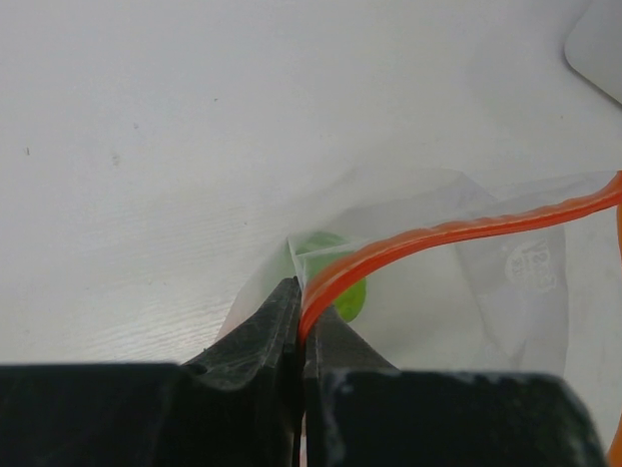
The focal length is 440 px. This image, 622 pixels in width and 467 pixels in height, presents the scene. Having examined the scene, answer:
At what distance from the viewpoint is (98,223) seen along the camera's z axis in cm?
36.6

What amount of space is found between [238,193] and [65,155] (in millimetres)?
154

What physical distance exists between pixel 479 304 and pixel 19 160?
417mm

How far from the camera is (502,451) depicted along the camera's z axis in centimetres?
3.0

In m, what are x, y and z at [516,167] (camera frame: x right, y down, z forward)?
(0.202, -0.064, 0.422)

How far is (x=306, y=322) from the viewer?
10.8 cm

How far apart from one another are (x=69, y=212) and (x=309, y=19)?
29.9cm

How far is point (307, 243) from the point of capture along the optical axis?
0.377 metres

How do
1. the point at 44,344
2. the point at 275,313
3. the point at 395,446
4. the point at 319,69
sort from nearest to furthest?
1. the point at 395,446
2. the point at 275,313
3. the point at 44,344
4. the point at 319,69

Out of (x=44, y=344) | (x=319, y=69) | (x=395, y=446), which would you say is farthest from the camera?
(x=319, y=69)

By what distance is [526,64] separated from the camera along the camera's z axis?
46.3 cm

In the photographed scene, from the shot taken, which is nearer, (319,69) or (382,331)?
(382,331)

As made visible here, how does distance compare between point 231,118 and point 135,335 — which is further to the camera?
point 231,118

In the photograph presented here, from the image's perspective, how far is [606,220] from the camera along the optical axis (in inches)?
16.36

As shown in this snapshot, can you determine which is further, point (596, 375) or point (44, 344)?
point (596, 375)

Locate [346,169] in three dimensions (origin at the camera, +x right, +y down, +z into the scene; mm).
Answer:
(33, -59, 403)

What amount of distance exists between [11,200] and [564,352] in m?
0.489

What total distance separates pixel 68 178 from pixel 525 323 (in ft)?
1.366

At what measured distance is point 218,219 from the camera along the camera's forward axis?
37.7 centimetres

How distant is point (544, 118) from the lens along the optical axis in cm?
44.4

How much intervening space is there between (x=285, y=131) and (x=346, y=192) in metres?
0.081

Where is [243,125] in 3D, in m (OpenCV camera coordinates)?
(-0.062, -0.100, 0.407)

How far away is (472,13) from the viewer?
0.477m
